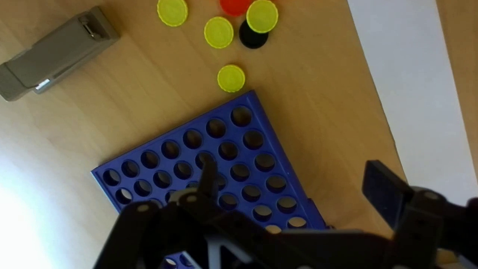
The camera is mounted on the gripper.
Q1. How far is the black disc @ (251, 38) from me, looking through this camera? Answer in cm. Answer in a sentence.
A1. The black disc @ (251, 38) appears at a camera distance of 29.1 cm.

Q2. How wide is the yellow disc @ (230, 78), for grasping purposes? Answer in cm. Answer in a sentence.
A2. Edge to edge, the yellow disc @ (230, 78) spans 3.3 cm.

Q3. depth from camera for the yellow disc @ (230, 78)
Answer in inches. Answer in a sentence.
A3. Seen from the camera, the yellow disc @ (230, 78) lies at a depth of 12.3 in.

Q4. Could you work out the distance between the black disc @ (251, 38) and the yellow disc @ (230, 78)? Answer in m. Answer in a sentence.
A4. As the crow flies, the black disc @ (251, 38) to the yellow disc @ (230, 78) is 0.049 m.

